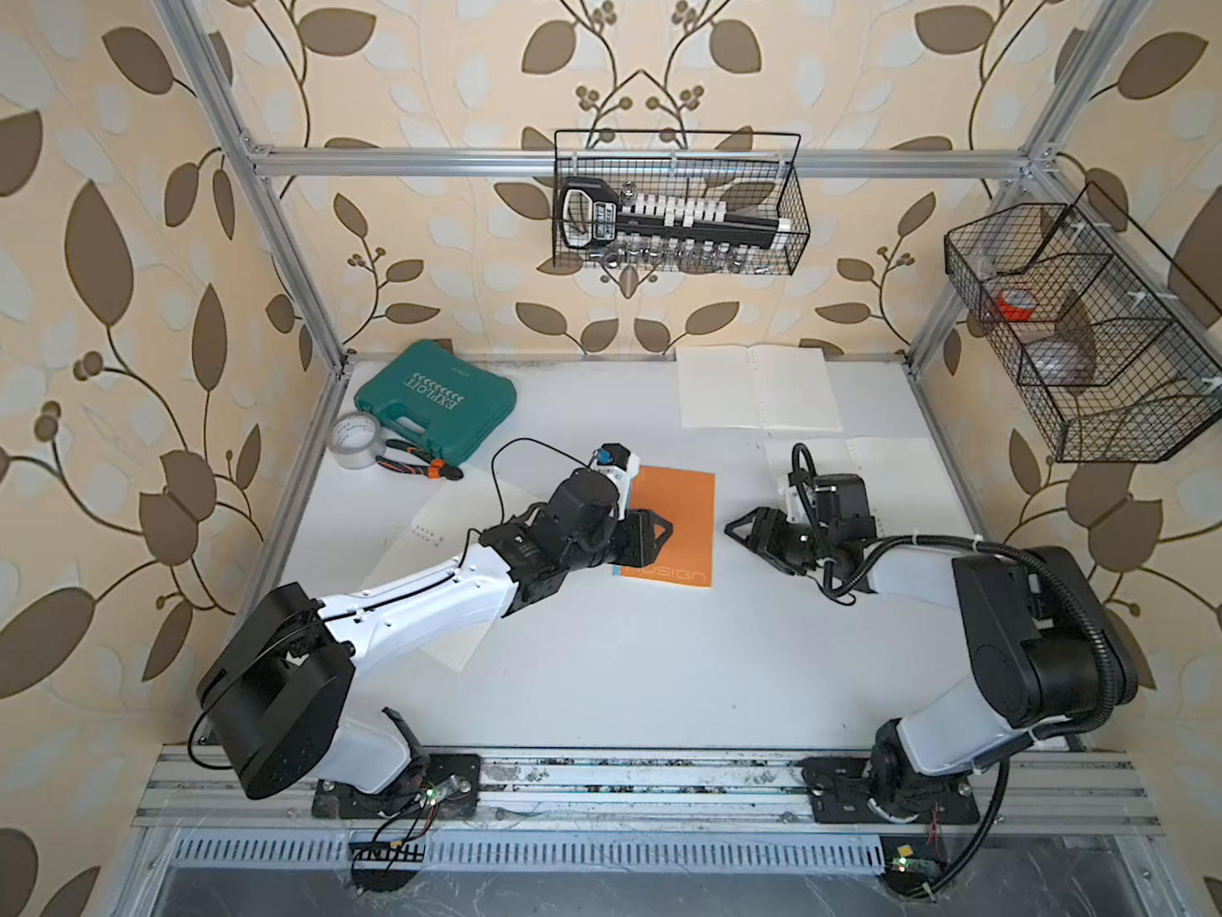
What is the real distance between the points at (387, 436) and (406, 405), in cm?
6.8
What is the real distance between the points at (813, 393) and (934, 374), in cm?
27.6
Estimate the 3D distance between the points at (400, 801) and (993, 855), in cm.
68.1
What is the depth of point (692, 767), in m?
0.776
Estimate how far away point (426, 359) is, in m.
1.194
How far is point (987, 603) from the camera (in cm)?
48.7
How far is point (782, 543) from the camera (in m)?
0.853
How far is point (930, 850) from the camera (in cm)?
71.8
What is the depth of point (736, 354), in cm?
123.6
